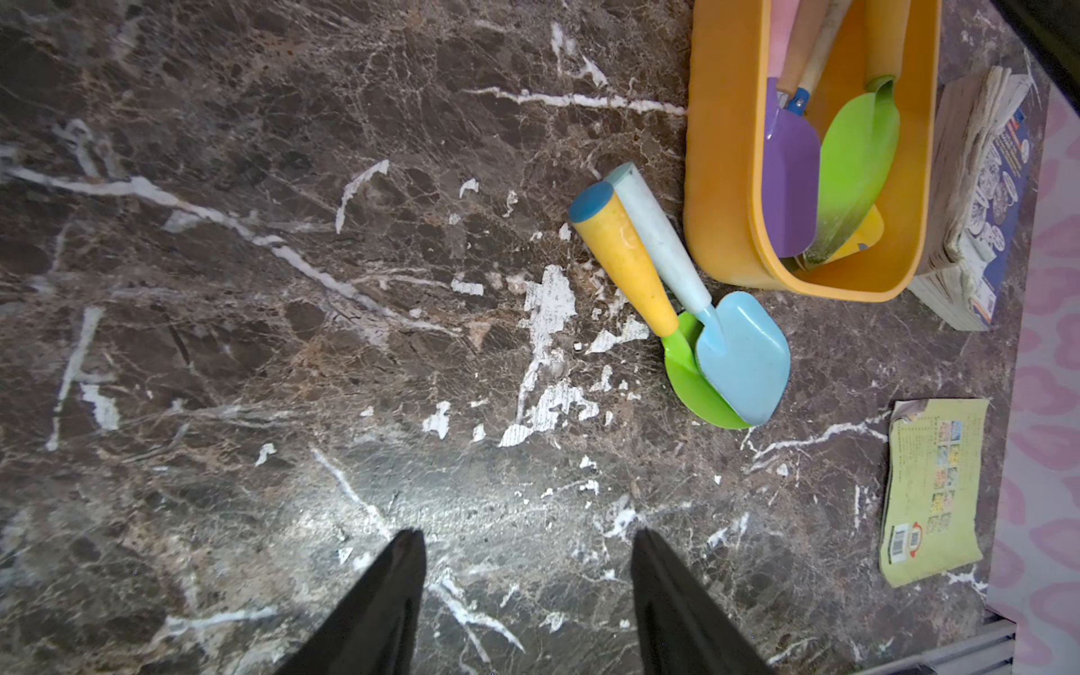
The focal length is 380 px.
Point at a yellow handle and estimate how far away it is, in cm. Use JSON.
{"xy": [625, 257], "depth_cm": 19.7}
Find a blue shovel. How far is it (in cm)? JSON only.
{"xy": [738, 355], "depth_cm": 26.8}
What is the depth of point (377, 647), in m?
0.07
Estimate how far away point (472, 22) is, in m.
0.20
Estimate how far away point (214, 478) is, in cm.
16.9
